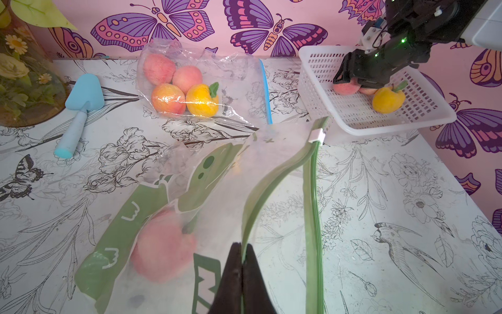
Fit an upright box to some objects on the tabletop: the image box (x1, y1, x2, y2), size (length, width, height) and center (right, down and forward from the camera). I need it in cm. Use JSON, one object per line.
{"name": "blue toy shovel", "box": [54, 74, 104, 159], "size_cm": [18.8, 6.6, 2.8], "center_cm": [-35.5, -8.1, 34.3]}
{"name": "clear ziplock bag", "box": [136, 38, 271, 128], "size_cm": [31.2, 26.5, 7.5], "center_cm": [-9.8, -19.8, 44.1]}

